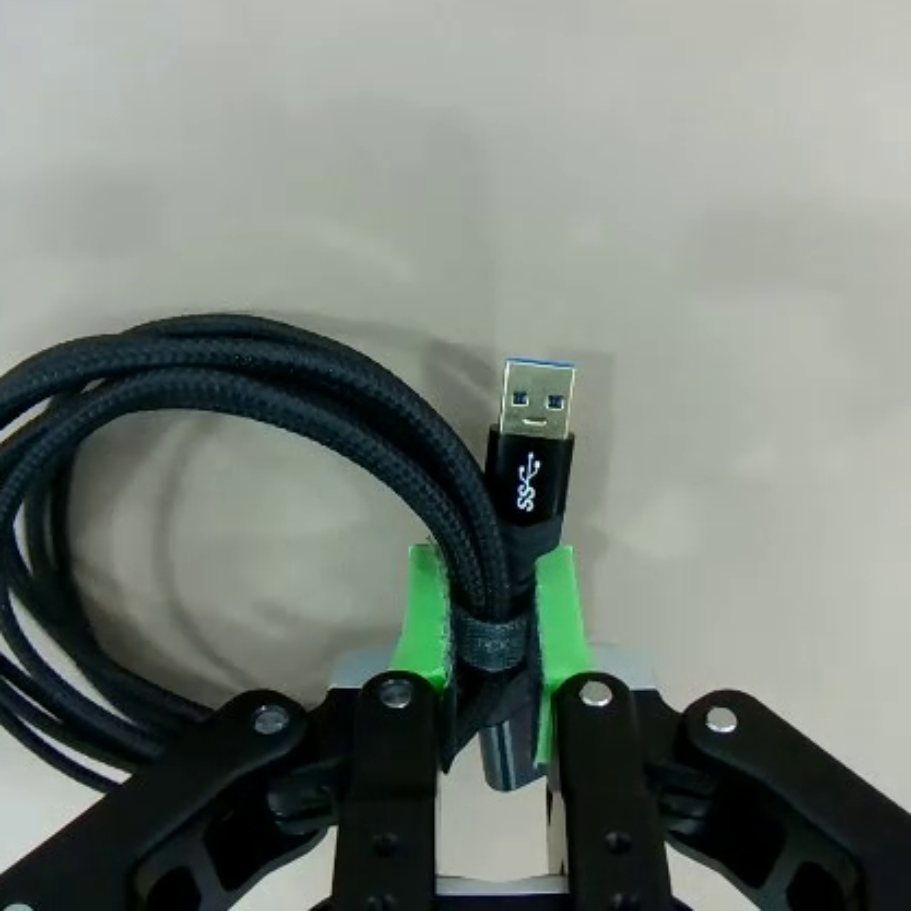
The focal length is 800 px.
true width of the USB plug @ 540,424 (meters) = 0.014
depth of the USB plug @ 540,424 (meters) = 0.130
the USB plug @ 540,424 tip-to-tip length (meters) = 0.029
